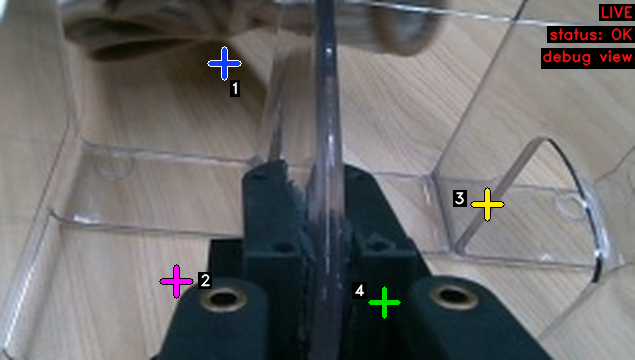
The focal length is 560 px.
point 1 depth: 0.287 m
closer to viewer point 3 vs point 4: point 4
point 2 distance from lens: 0.202 m
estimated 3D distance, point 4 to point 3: 0.185 m
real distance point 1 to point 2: 0.130 m
